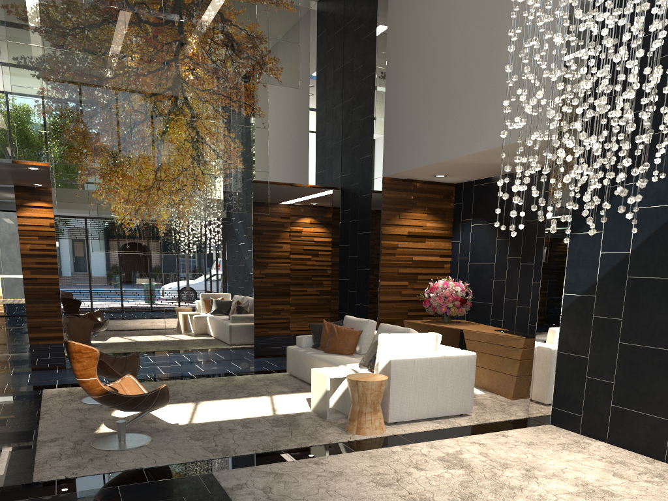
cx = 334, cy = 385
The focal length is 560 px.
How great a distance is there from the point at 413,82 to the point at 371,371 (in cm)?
405

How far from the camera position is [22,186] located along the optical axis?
9.88 metres

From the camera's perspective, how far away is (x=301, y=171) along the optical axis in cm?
901

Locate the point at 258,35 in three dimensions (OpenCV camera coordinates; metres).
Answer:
(-1.00, -4.64, 7.46)

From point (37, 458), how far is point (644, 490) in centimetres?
454

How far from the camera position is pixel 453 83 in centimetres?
660

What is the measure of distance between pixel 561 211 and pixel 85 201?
5518mm

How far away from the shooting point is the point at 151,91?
23.1ft

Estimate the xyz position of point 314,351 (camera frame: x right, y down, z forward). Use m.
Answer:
(-0.26, -0.44, 7.31)

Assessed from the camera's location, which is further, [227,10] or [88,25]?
[227,10]

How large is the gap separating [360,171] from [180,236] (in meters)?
3.04

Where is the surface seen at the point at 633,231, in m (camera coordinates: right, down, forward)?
(2.15, -1.11, 4.04)

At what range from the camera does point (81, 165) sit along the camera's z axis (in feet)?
22.5

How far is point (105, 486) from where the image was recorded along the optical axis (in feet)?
12.8

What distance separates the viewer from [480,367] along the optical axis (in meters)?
7.24

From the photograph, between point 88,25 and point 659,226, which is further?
point 88,25

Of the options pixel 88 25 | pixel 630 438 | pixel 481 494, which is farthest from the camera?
pixel 88 25

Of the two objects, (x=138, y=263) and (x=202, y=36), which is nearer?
(x=202, y=36)

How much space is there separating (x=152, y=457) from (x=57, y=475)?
27.6 inches

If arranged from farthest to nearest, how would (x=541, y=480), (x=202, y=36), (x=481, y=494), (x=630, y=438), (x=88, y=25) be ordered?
(x=202, y=36) → (x=88, y=25) → (x=630, y=438) → (x=541, y=480) → (x=481, y=494)

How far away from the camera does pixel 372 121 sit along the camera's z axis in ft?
27.2

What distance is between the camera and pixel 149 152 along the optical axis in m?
7.16

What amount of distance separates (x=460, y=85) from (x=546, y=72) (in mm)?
3267
